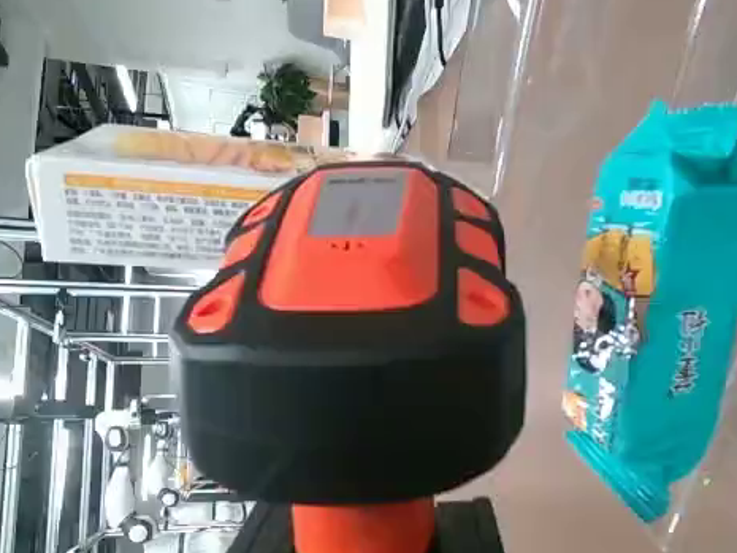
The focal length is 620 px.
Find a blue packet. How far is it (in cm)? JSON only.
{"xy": [679, 190], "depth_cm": 16.6}
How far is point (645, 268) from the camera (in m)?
0.174
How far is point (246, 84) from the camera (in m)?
6.102
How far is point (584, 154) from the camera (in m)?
0.464
